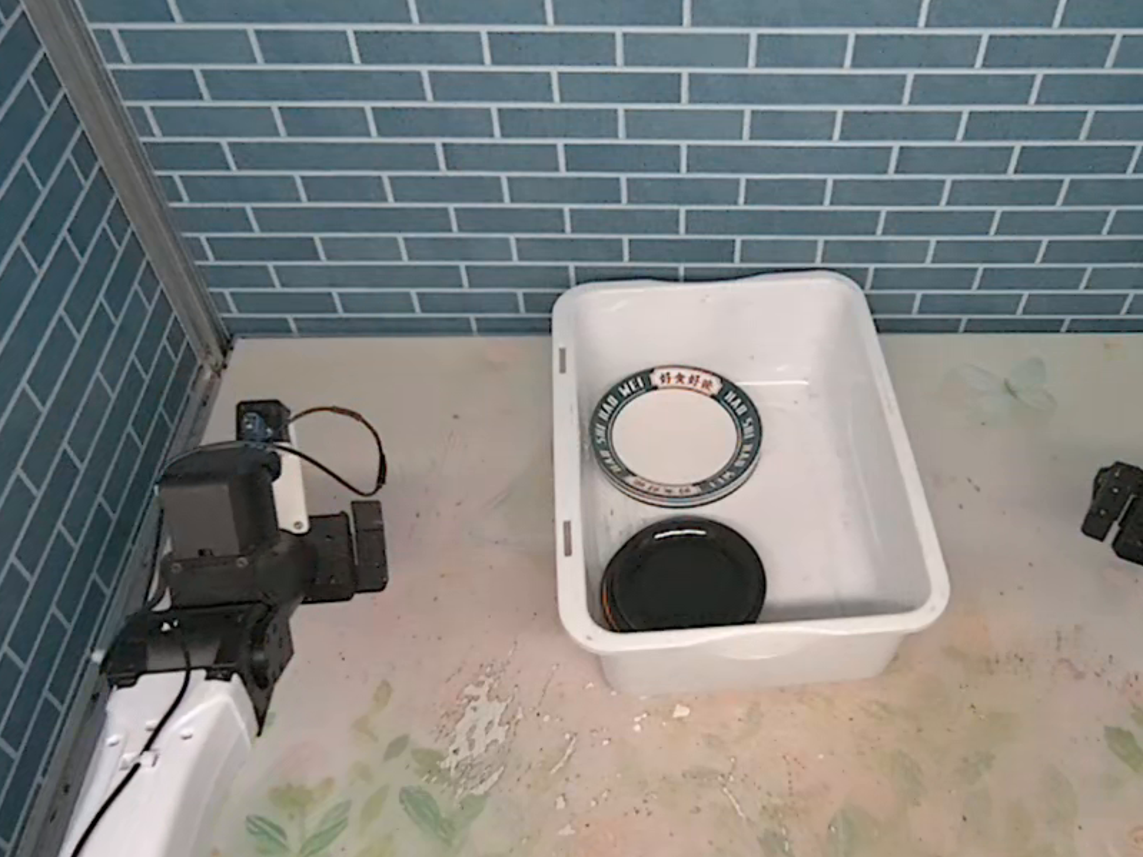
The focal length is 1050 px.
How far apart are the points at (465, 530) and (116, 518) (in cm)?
35.5
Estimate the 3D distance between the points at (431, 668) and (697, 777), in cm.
26.5
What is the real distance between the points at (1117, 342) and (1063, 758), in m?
0.546
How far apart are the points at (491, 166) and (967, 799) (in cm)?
75.7
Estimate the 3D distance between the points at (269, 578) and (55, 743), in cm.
47.7
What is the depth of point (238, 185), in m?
1.111
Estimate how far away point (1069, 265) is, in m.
1.198
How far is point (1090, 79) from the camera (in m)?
1.013
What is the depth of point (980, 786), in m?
0.902
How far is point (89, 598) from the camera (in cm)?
102.5
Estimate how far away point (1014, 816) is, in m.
0.884
